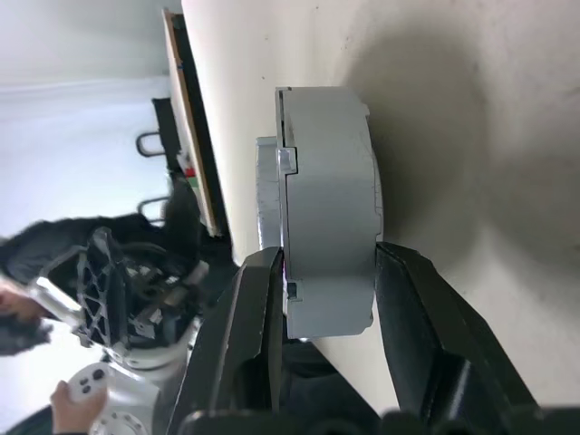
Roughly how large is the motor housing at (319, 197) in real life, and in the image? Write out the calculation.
Real span: about 7.7 cm
Edges: (319, 87), (319, 337)
Span in the image = 337 - 87 = 250 px
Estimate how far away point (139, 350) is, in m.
0.248
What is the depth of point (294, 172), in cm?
9.2
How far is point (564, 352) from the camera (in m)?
0.086
